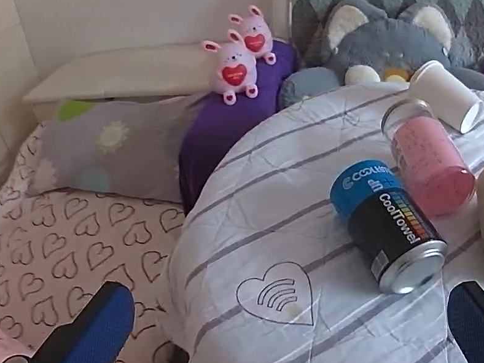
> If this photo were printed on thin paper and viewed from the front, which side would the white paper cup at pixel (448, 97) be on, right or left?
right
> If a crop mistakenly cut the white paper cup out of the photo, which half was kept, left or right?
left
